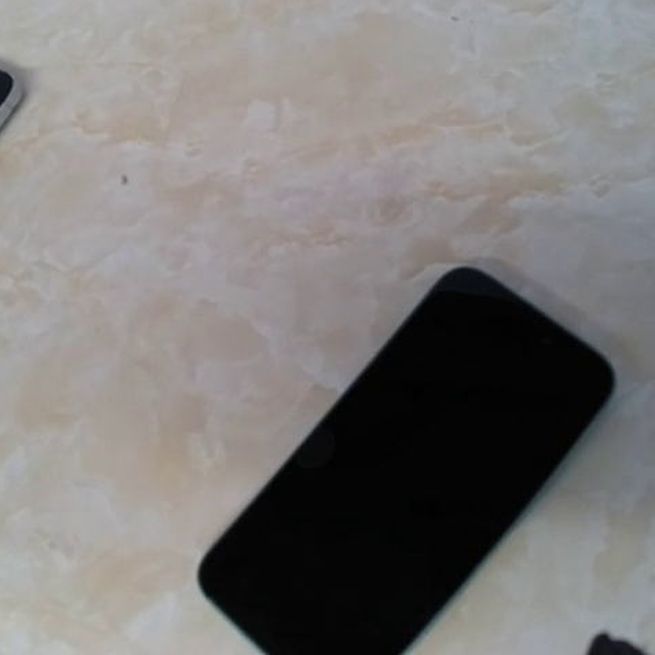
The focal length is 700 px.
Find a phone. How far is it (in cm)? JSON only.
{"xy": [369, 530], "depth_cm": 22.0}
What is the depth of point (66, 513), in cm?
25.4
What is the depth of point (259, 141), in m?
0.29
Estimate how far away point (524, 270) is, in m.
0.24
